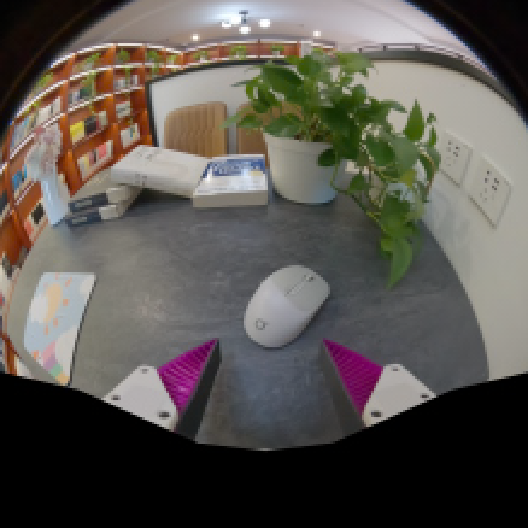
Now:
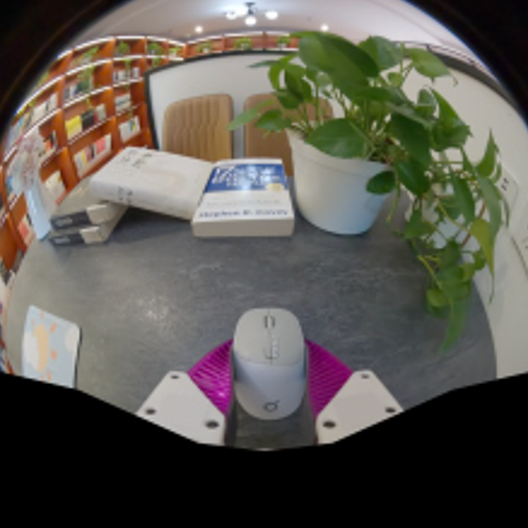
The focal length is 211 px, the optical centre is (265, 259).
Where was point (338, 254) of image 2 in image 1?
[302, 216]
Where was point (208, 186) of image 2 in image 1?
[205, 174]
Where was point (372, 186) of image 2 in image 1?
[322, 161]
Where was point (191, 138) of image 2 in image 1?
[190, 142]
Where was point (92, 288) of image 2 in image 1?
[109, 247]
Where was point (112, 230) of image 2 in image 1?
[126, 208]
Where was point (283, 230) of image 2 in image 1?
[260, 200]
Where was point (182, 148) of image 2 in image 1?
[182, 149]
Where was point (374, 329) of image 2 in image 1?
[329, 263]
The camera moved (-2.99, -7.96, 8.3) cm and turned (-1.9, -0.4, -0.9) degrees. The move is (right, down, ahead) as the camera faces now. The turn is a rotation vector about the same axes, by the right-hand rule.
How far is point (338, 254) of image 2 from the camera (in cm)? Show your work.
Match in image 1: (302, 216)
Lens distortion: small
With the camera's turn undone = (302, 216) rotated by (1.9, 0.4, 0.9) degrees = (305, 209)
Parallax in y = 209 - 254 = -45 px
Pixels from centre = 209 - 259 = -50 px
Depth = (focal length · move down - pixels from centre · move ahead) / parallax = (211 · (-7.96) - (-50) · 8.3) / (-45) = (-1679.56 - (-415)) / (-45) = -1264.56 / (-45) = 28.1 cm
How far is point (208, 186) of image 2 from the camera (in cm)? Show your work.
Match in image 1: (205, 174)
Lens distortion: too large to triangulate
Depth by eye ≈ 33.2 cm
